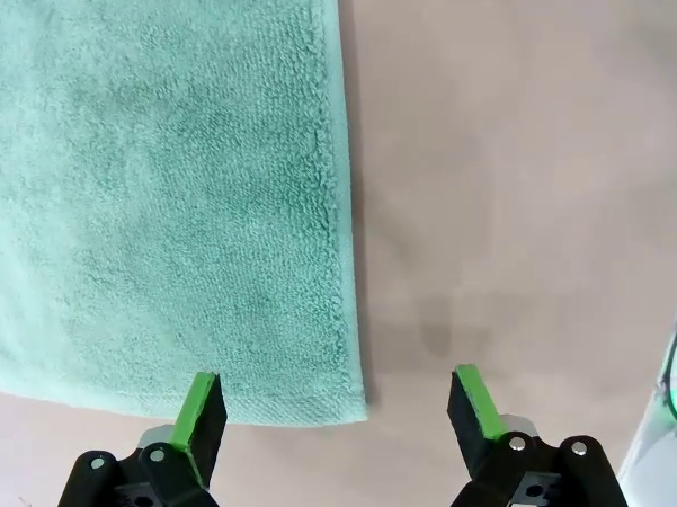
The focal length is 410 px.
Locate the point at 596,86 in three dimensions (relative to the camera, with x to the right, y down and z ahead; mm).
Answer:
(91, -60, 116)

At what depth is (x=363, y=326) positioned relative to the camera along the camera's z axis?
154 mm

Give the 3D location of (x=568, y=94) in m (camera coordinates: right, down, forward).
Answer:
(0.079, -0.056, 0.119)

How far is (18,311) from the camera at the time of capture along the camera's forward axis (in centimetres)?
17.6

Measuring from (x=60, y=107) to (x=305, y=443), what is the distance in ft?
0.61

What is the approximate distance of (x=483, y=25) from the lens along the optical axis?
115mm

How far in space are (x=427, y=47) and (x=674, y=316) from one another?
0.510ft

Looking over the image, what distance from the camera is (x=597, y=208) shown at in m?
0.13

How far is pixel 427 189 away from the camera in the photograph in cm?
13.6

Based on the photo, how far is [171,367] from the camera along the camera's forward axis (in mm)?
172

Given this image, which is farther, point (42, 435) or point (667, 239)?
point (42, 435)

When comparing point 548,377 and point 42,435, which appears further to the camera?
point 42,435

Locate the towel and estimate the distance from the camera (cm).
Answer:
(159,192), 14.6 cm

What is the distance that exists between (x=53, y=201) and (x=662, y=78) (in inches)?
10.18

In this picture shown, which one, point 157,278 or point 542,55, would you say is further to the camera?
point 157,278

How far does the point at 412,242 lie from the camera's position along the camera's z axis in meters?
0.14

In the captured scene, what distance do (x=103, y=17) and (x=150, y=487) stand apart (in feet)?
0.54

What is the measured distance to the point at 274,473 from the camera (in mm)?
187
